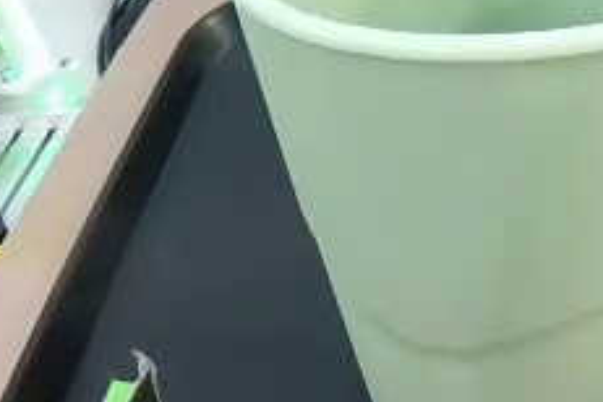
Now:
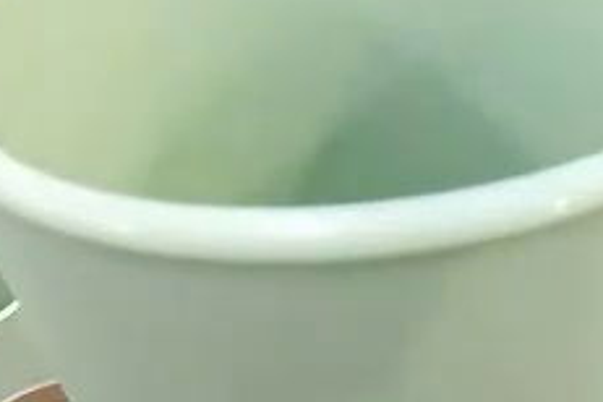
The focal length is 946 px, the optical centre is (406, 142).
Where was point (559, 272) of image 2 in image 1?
on the gripper
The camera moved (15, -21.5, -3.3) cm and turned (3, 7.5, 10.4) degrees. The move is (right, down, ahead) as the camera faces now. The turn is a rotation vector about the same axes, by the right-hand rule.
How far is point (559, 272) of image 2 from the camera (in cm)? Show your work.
Match in image 1: it moves with the camera, so can't triangulate
Estimated depth ~ 6.1 cm
